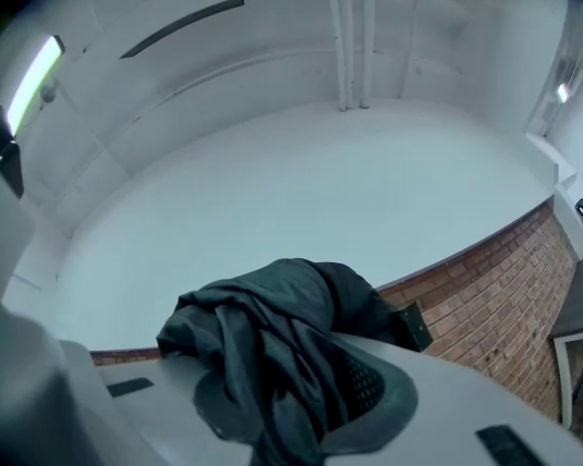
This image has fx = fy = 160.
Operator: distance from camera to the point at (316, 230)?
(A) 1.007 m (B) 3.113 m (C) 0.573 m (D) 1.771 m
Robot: (C)
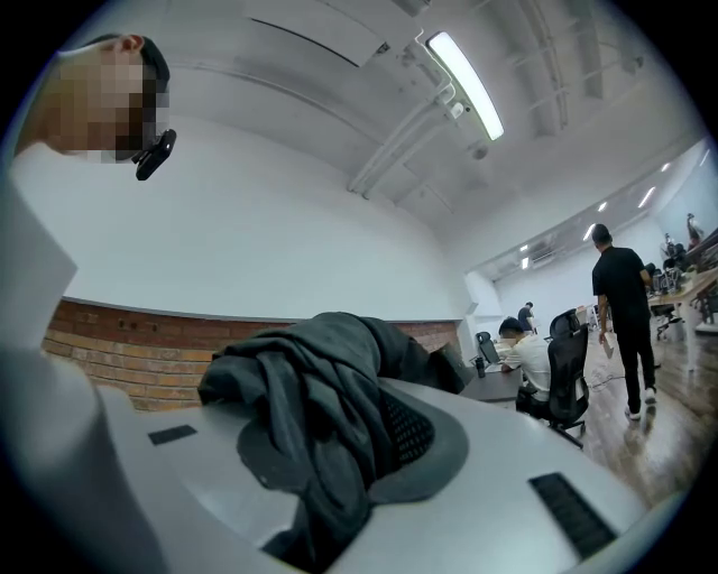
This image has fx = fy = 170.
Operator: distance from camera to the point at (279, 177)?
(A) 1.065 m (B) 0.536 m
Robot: (A)
